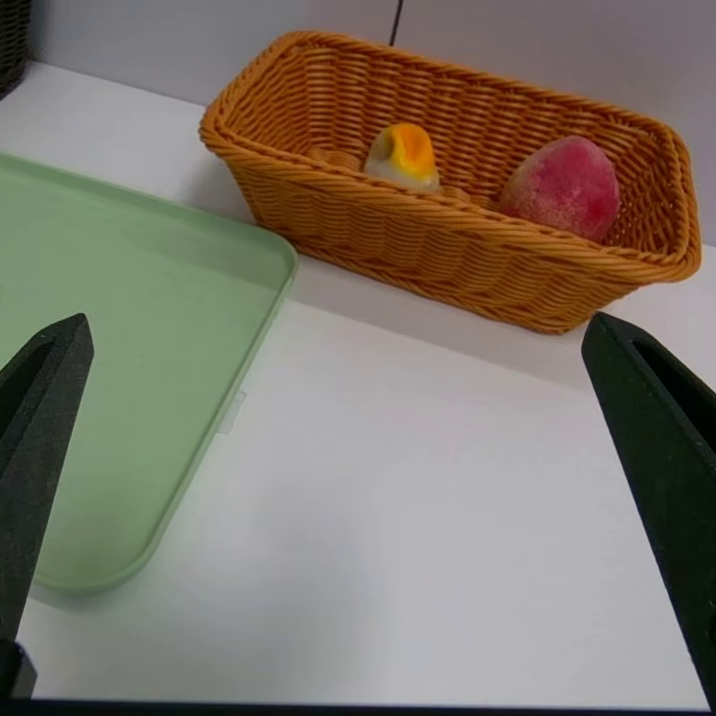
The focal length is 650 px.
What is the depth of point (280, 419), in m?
0.350
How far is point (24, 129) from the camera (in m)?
0.520
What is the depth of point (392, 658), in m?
0.271
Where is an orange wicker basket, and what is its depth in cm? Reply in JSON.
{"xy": [329, 86], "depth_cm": 50.3}
